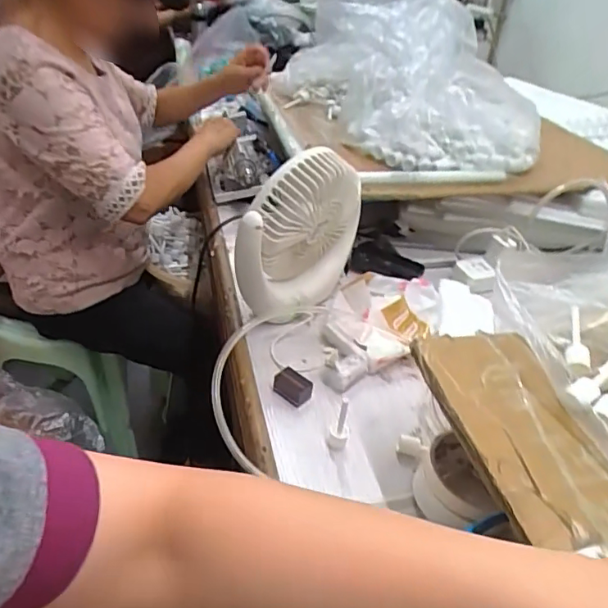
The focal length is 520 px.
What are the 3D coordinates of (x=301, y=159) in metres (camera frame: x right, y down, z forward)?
(-0.003, -0.166, 0.593)

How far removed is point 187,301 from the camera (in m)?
1.032

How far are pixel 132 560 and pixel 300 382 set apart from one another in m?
0.332

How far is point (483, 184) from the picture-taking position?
810 millimetres

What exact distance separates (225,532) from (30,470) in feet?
0.303

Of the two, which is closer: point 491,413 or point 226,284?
point 491,413

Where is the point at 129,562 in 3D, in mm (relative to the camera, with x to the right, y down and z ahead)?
(-83, 122, 244)

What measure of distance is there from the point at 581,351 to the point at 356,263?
1.436ft

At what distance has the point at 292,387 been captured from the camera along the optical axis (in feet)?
1.866

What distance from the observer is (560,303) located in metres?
0.482

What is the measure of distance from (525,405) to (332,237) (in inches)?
13.80

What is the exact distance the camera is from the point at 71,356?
104.0 centimetres

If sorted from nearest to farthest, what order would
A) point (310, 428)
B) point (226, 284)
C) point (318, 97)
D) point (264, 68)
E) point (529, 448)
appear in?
point (529, 448) → point (310, 428) → point (226, 284) → point (264, 68) → point (318, 97)

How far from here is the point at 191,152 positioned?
97.0 centimetres

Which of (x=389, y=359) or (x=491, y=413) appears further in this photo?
(x=389, y=359)

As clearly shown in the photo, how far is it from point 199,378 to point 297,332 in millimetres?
404

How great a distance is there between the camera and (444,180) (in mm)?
791

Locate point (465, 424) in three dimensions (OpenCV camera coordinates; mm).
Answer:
(118, 88, 378)

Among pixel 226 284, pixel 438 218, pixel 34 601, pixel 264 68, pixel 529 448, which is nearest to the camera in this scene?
pixel 34 601

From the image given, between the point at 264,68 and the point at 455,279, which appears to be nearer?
the point at 455,279

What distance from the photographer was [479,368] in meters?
0.432

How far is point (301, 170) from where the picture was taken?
0.574m

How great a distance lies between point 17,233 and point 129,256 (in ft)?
0.607
